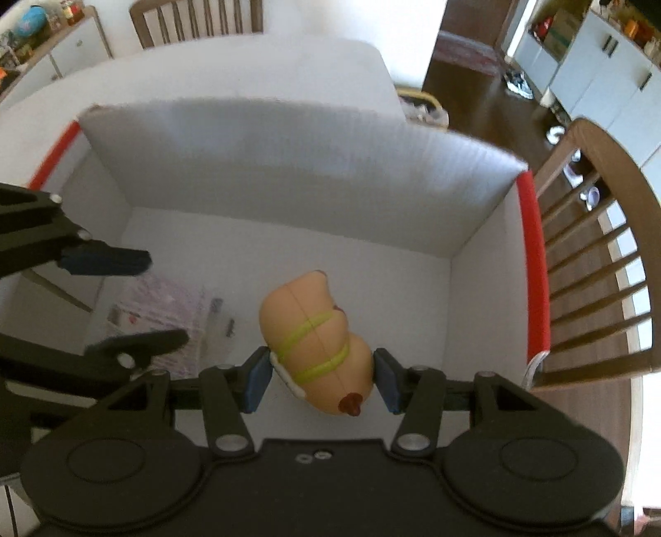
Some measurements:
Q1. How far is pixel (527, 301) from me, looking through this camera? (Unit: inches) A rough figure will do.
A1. 4 inches

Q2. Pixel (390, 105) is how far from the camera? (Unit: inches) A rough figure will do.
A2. 12 inches

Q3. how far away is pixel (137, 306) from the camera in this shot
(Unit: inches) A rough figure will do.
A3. 6 inches

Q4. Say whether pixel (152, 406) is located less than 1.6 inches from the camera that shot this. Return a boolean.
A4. False

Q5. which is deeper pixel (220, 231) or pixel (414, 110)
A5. Pixel (414, 110)

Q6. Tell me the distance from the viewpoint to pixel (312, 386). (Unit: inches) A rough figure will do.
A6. 5 inches

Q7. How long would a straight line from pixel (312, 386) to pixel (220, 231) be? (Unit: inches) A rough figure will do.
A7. 6 inches

